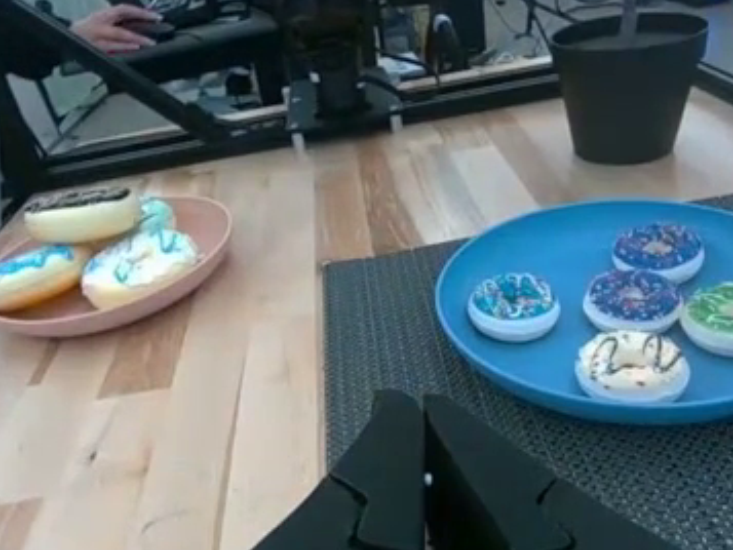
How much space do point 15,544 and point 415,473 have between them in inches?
11.57

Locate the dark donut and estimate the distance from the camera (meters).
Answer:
(81, 208), 0.467 meters

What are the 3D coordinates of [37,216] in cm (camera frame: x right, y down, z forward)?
(-23.0, -4.1, 46.7)

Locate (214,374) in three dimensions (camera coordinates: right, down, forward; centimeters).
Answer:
(-8.8, 5.8, 38.6)

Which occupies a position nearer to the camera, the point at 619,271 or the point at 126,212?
the point at 619,271

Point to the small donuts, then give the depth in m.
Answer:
(631,298), 0.356 m

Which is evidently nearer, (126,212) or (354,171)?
(126,212)

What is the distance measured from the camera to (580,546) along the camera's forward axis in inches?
2.33

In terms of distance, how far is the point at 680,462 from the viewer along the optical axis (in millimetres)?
282

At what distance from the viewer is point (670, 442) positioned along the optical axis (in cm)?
29.3

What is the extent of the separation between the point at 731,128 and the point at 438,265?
0.320 meters

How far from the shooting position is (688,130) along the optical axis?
1.954 feet

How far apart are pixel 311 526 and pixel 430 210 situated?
1.583 ft

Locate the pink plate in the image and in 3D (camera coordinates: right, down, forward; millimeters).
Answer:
(87, 315), at (-177, 26, 420)

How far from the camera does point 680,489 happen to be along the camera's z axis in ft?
0.888

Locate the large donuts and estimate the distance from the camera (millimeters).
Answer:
[140, 257], 443 millimeters

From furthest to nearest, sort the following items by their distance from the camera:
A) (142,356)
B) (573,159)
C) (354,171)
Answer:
(354,171)
(573,159)
(142,356)

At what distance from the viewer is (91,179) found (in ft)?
2.426

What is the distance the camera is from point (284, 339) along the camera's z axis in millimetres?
407

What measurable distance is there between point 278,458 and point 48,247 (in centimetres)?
25.9

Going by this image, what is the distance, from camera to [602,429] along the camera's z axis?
0.304 metres
